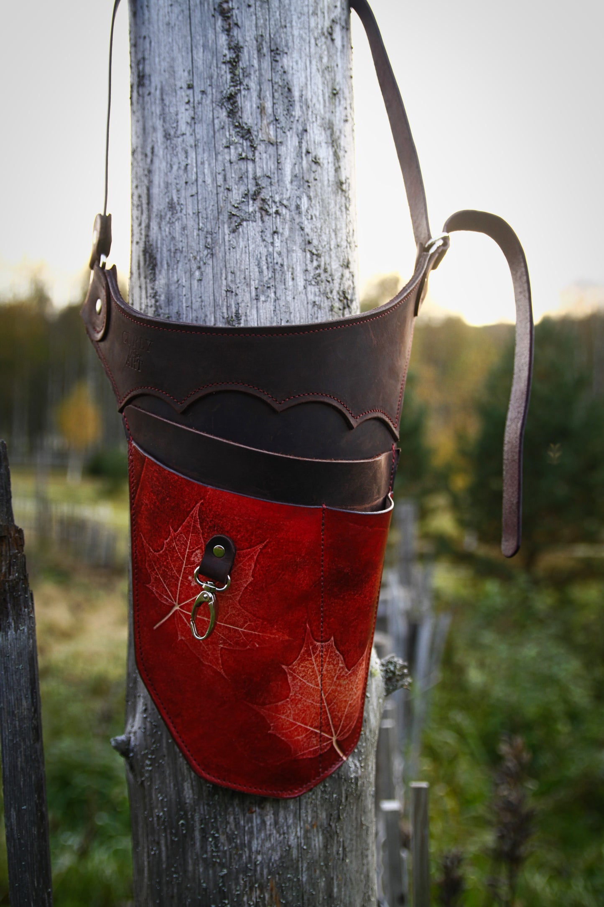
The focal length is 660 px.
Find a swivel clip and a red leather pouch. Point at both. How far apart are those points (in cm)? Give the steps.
Swivel clip: at (205, 600), depth ≈ 41.2 cm
Red leather pouch: at (260, 629), depth ≈ 41.6 cm
Difference in the image plane ≈ 3.9 cm
Depth difference = 41.6 - 41.2 = 0.4 cm
Total distance = sqrt(difference in the image plane^2 + depth difference^2) = sqrt(3.9^2 + 0.4^2) = 3.9 cm
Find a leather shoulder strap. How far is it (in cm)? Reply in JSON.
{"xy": [520, 365], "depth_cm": 52.7}
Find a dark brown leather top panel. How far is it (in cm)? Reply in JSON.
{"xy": [258, 357], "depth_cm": 41.4}
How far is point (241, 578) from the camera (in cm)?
41.5
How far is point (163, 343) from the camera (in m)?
0.43
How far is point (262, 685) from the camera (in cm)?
42.1
